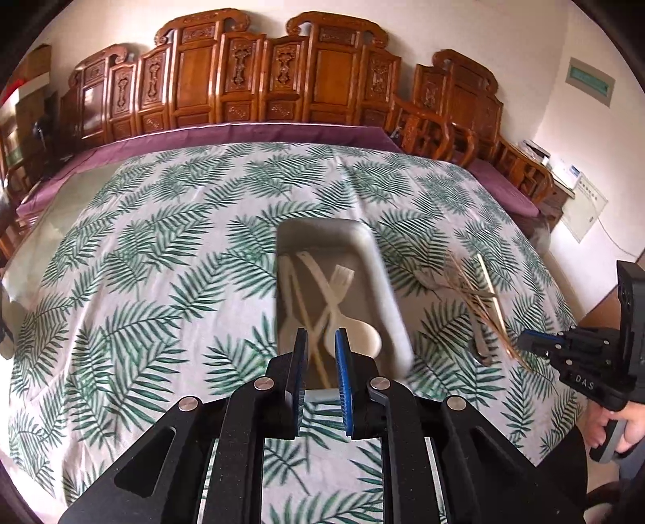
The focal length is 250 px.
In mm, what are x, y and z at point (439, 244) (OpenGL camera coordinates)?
(209, 53, -405)

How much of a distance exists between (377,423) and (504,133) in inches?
80.68

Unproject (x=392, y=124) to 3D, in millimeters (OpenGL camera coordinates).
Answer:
(365, 782, -1089)

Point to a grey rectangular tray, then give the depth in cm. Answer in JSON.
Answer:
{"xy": [383, 282], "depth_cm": 27.3}

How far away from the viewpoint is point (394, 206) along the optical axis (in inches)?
18.08

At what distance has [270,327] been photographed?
266 mm

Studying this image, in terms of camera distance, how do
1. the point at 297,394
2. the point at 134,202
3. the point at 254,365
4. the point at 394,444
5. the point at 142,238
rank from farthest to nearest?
the point at 134,202, the point at 142,238, the point at 254,365, the point at 297,394, the point at 394,444

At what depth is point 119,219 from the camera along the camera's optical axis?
13.42 inches

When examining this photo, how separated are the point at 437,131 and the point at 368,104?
0.458 meters

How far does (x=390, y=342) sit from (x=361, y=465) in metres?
0.143

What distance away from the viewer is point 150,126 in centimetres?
91.3

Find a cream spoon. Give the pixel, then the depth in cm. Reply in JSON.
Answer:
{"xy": [358, 341], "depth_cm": 24.6}

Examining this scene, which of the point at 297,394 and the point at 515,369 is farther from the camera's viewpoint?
the point at 515,369

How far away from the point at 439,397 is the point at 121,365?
0.365 m

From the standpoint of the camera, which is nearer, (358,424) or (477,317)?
(358,424)

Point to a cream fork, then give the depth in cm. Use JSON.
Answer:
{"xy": [341, 279], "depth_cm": 30.1}

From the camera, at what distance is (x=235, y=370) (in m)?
0.229

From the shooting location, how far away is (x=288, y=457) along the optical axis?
18.2 centimetres

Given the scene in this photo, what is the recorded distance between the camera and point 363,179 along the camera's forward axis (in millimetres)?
511

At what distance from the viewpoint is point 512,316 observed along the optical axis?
0.324 metres
